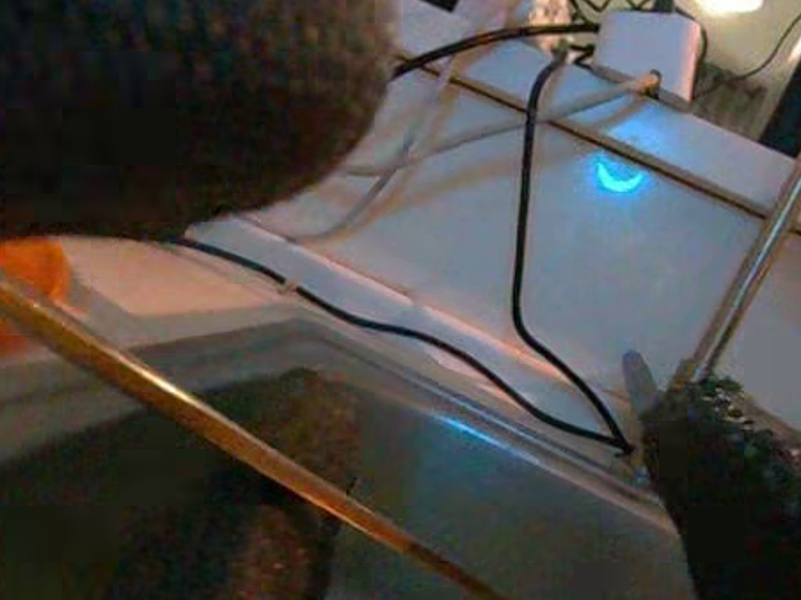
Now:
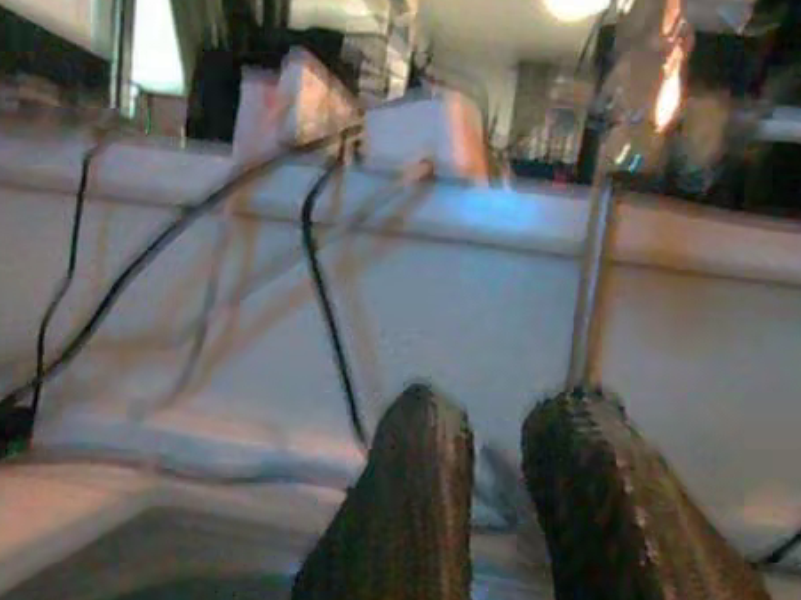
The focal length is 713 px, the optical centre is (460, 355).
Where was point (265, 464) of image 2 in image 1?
[396, 316]
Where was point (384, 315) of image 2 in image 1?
[552, 212]
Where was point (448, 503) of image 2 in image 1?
on the gripper
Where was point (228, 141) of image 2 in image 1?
[449, 10]
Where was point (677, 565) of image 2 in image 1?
on the gripper
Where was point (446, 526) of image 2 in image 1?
on the gripper
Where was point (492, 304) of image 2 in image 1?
[657, 232]
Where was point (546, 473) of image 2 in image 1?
on the gripper
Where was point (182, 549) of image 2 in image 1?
[328, 359]
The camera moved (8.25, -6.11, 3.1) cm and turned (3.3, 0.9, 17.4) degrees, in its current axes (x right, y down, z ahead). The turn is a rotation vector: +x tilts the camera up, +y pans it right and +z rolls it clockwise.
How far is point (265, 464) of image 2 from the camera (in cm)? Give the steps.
Same point in image 1: (396, 316)
Lens distortion: small
Corrected for the turn = (396, 316) rotated by (-3.3, -0.9, -17.4) degrees = (382, 379)
Parallax in x = 382 − 265 = 117 px
Pixels from centre = 382 − 460 = -78 px
Depth = (focal length × move right − pixels from centre × move ahead) ÷ parallax = (713 × 8.25 − (-78) × 3.1) ÷ 117 = (5882.25 − (-241.8)) ÷ 117 = 6124.05 ÷ 117 = 52.3 cm
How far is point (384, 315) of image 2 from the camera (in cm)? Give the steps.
Same point in image 1: (552, 212)
Lens distortion: small
Corrected for the turn = (552, 212) rotated by (-3.3, -0.9, -17.4) degrees = (500, 235)
Parallax in x = 500 − 384 = 116 px
Pixels from centre = 500 − 460 = 40 px
Depth = (focal length × move right − pixels from centre × move ahead) ÷ parallax = (713 × 8.25 − 40 × 3.1) ÷ 116 = (5882.25 − 124) ÷ 116 = 5758.25 ÷ 116 = 49.6 cm
